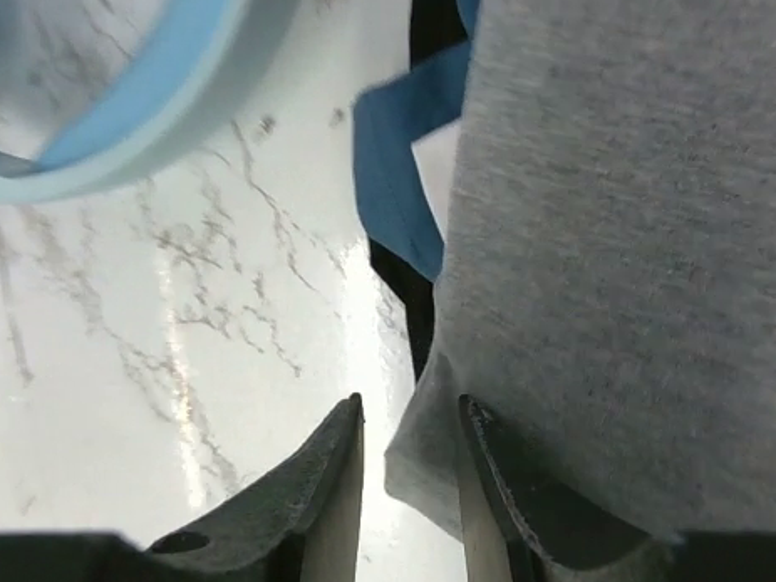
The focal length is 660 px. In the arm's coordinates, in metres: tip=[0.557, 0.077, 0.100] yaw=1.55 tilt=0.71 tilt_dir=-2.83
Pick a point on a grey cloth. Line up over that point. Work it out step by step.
Grey cloth: at (698, 287)
Going straight down, the gripper lands at: (414, 408)
Offset right in the picture ≈ 0.057 m
Offset up in the picture ≈ 0.033 m
Picture right, in the arm's axes = (cos(yaw), sin(yaw)) = (cos(1.55), sin(1.55)) = (0.021, 1.000)
Picture up, in the arm's axes = (-sin(yaw), cos(yaw)) = (-1.000, 0.021)
Move = offset right × picture right + offset up × picture up = 0.057 × (0.021, 1.000) + 0.033 × (-1.000, 0.021) = (-0.032, 0.058) m
Goal = tip + move = (0.557, 0.077) + (-0.032, 0.058) = (0.525, 0.135) m
Length of the move = √((-0.032)² + 0.058²) = 0.066 m
Lined up to begin with (within 0.02 m)? 0.066 ≥ 0.02, so no
